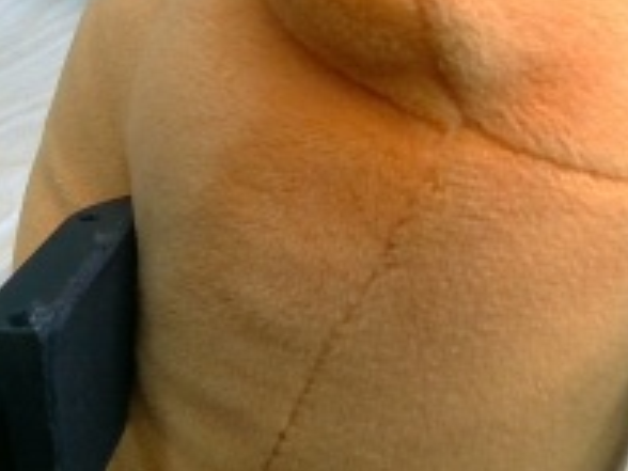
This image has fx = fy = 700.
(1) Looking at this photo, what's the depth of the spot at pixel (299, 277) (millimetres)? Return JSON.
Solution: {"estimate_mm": 67}
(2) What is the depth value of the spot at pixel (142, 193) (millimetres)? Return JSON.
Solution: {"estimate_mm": 78}
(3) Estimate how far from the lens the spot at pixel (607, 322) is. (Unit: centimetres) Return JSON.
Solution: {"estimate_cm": 7.0}
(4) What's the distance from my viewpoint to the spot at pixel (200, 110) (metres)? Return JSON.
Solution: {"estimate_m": 0.069}
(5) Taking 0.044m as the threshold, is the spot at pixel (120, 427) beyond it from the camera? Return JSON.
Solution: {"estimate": true}
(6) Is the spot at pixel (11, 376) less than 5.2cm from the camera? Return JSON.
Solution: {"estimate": false}
